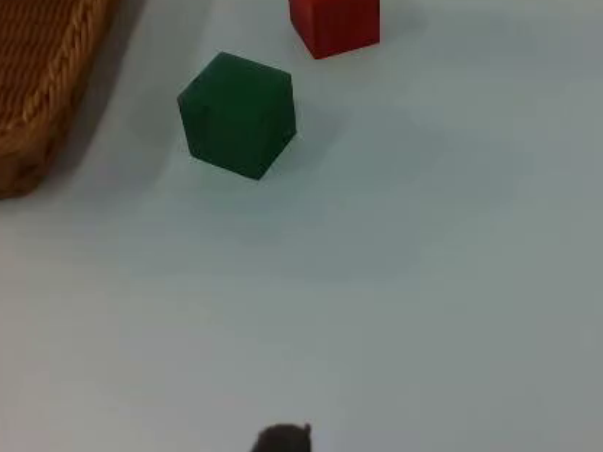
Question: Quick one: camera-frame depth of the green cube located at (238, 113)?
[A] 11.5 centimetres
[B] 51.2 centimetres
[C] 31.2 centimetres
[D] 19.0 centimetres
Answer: B

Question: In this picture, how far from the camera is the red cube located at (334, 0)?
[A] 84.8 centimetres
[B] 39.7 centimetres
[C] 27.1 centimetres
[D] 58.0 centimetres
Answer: D

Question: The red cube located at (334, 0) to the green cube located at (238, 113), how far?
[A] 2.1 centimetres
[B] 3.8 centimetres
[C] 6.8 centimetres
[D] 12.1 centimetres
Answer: D

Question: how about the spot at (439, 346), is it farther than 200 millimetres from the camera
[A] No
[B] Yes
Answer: B

